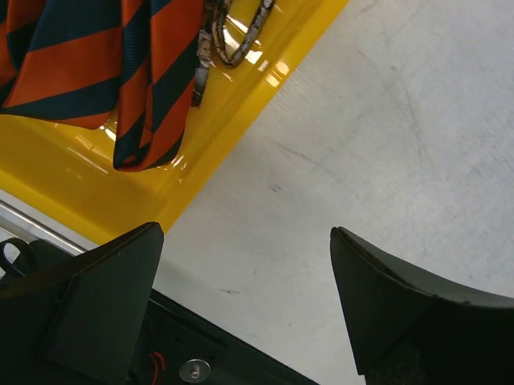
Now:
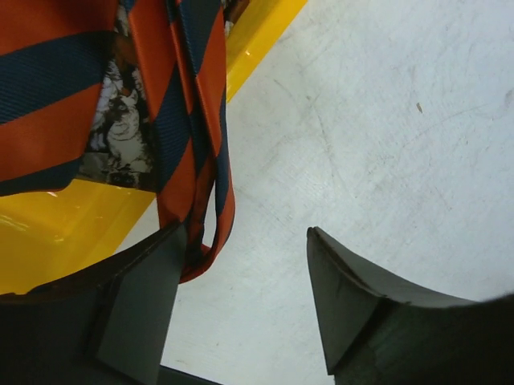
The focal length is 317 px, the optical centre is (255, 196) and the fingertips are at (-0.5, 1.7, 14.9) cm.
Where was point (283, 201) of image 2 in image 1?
[364, 178]
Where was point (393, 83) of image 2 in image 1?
[496, 49]
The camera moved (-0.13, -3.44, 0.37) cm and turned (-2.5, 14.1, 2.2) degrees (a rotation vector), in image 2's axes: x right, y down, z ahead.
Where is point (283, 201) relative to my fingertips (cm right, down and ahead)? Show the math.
Same point in image 1: (364, 178)
Lens distortion: small
Without the rotation = (364, 178) rotated by (2.5, -14.1, -2.2) degrees = (281, 163)
Parallax in y = 163 - 201 = -38 px
Pixels from centre = 163 - 196 = -33 px
Depth = (focal length · move down - pixels from centre · move ahead) / parallax = (317 · (-3.44) - (-33) · 0.37) / (-38) = (-1090.48 - (-12.21)) / (-38) = -1078.27 / (-38) = 28.4 cm
Right of the camera = (x - centre x) · depth / focal length = (283 - 255) · 28.4 / 317 = 2.5 cm
Down from the camera = (y - centre y) · depth / focal length = (201 - 196) · 28.4 / 317 = 0.4 cm
Offset = (right, down, depth) - fingertips = (2.5, 0.4, 28.4) - (-0.5, 1.7, 14.9) = (3.0, -1.3, 13.5) cm
Between the fingers? no
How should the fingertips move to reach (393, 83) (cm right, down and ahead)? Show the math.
Same point in image 1: (496, 49)
Lens distortion: small
Without the rotation = (496, 49) rotated by (2.5, -14.1, -2.2) degrees = (389, 46)
Parallax in y = 46 - 83 = -37 px
Pixels from centre = 46 - 196 = -150 px
Depth = (focal length · move down - pixels from centre · move ahead) / parallax = (317 · (-3.44) - (-150) · 0.37) / (-37) = (-1090.48 - (-55.5)) / (-37) = -1034.98 / (-37) = 28.0 cm
Right of the camera ≈ 12.4 cm
Down from the camera ≈ -10.1 cm
Offset = (right, down, depth) - fingertips = (12.4, -10.1, 28.0) - (-0.5, 1.7, 14.9) = (12.9, -11.8, 13.1) cm
Between the fingers? no
